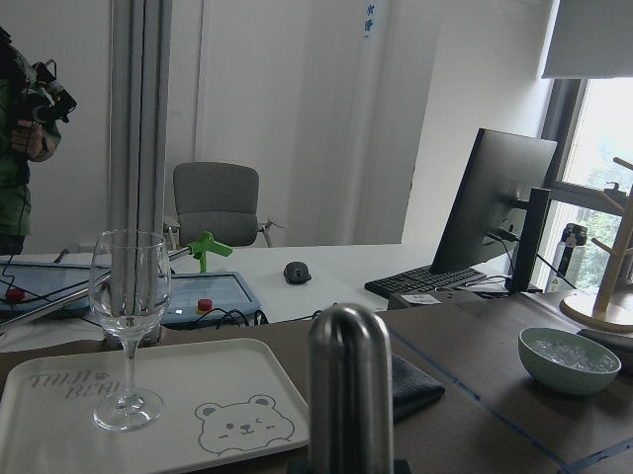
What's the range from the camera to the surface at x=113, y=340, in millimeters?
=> 611 millimeters
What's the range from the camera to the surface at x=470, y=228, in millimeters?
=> 1010 millimeters
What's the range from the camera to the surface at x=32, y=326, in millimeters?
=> 838 millimeters
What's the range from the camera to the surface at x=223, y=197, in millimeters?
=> 2384 millimeters
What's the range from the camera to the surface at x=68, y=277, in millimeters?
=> 1001 millimeters
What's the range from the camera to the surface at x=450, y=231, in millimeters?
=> 941 millimeters
